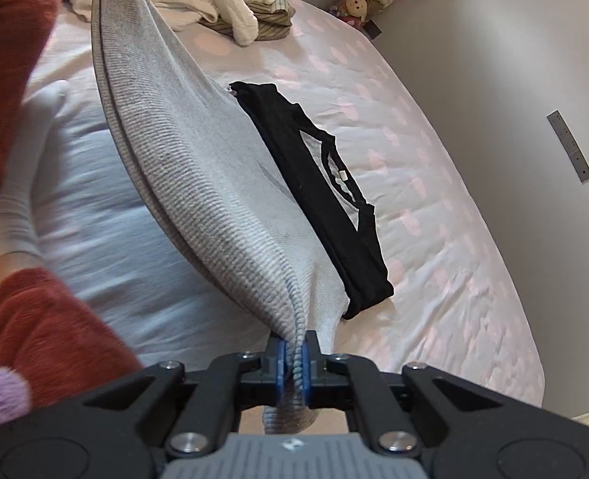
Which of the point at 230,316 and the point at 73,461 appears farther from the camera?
the point at 230,316

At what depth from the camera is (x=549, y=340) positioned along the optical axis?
5.548ft

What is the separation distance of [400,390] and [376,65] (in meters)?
1.349

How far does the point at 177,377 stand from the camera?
8.2 centimetres

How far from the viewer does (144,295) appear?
1.021ft

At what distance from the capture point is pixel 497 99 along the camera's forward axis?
1.697m

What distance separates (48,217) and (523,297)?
2230 millimetres

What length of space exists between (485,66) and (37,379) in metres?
2.276

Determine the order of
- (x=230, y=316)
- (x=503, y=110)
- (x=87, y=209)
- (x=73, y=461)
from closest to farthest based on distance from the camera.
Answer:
(x=73, y=461), (x=87, y=209), (x=230, y=316), (x=503, y=110)

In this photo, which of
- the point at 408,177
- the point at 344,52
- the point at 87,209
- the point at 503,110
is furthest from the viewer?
the point at 503,110

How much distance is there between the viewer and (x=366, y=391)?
0.251ft

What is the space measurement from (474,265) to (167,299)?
2.927 ft

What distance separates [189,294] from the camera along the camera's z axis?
13.42 inches

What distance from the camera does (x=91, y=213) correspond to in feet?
1.003

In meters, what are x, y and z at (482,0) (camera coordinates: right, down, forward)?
(1.134, -1.468, 1.565)

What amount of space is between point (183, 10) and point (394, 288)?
630 millimetres

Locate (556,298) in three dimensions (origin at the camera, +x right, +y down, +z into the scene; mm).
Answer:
(1543, 328, 1649)

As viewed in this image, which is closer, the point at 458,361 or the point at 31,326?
the point at 31,326

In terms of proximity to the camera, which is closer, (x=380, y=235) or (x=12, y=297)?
(x=12, y=297)

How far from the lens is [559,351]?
1.654m

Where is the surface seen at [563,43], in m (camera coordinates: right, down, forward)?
(1.514, -1.131, 1.341)

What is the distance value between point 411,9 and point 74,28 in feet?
7.207

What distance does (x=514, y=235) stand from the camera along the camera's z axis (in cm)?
178.3
